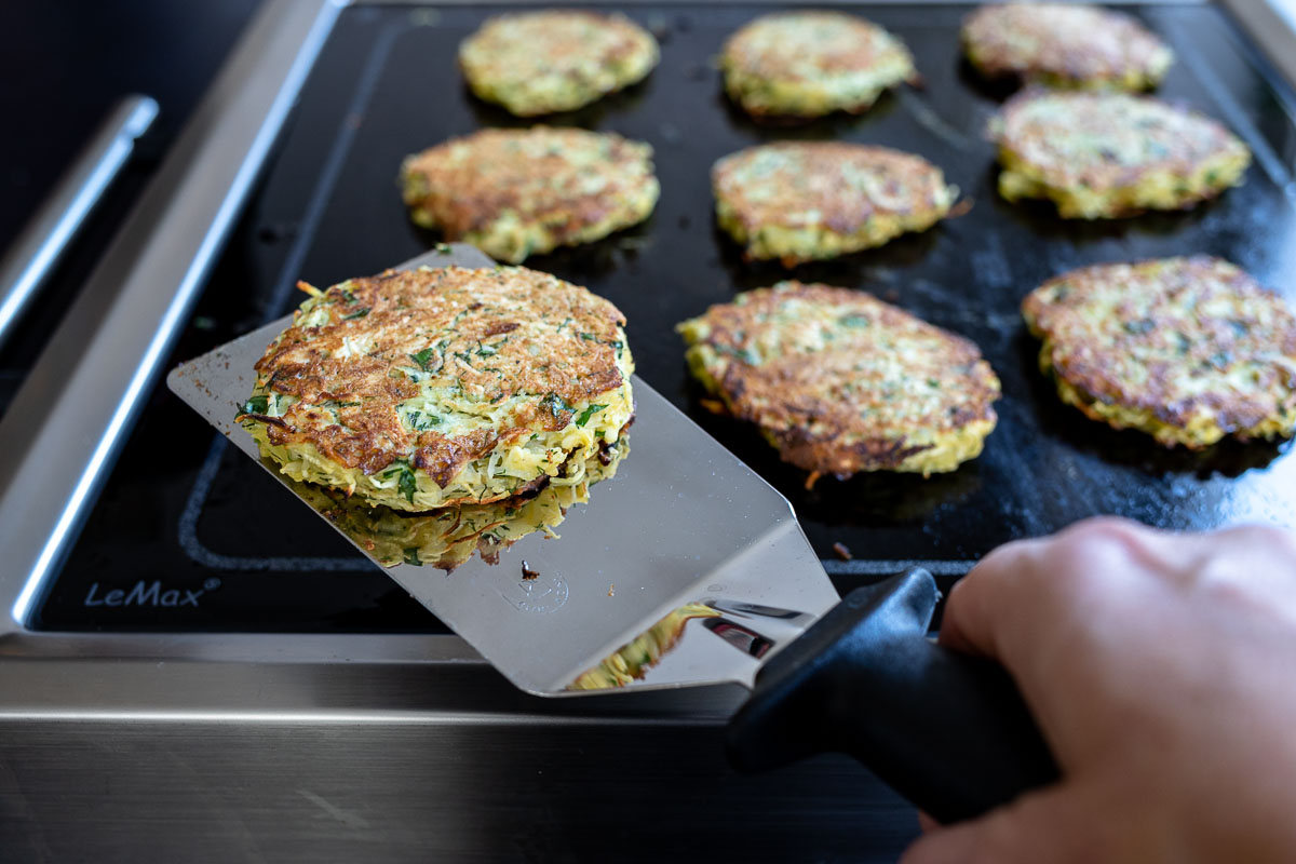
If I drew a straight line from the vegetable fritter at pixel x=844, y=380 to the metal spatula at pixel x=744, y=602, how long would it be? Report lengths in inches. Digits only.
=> 5
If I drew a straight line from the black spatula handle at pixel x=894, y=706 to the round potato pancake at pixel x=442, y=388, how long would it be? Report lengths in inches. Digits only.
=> 5
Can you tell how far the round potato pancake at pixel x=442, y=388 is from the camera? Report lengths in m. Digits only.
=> 0.34
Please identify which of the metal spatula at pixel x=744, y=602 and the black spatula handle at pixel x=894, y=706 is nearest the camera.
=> black spatula handle
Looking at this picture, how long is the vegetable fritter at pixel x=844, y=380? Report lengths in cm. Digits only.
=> 9
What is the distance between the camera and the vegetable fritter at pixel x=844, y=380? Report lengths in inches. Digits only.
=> 16
